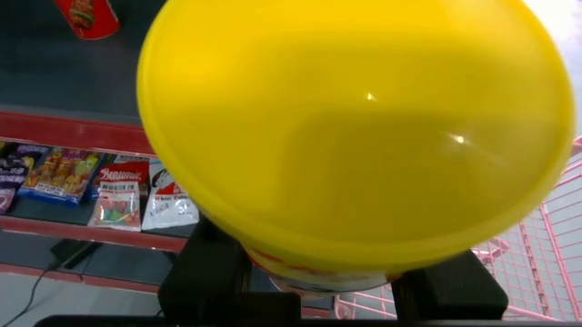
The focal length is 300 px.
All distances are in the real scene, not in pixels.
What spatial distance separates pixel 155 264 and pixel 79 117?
0.830m

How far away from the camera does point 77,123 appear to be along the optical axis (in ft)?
1.153

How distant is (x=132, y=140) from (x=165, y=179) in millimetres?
399

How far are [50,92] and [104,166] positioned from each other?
42.2 cm

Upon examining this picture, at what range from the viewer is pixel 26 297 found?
1027 millimetres

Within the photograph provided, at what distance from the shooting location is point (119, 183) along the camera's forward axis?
2.368ft

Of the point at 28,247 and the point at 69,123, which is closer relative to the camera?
the point at 69,123

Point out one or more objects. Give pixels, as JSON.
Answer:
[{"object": "pink wire cart", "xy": [546, 272]}]

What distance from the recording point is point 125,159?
0.768 metres

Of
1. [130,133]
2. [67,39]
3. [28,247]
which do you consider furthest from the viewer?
[28,247]

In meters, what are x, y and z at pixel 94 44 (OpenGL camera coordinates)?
(-0.285, 0.175, -0.435)

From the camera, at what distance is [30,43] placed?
1.426 feet

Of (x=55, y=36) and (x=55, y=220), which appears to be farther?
(x=55, y=220)

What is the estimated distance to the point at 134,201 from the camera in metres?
0.712

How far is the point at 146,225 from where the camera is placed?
27.71 inches

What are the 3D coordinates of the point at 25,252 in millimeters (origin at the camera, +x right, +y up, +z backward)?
(-911, -307, -1034)

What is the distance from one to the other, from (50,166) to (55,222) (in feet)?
0.490

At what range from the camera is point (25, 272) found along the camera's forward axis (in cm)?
101.7
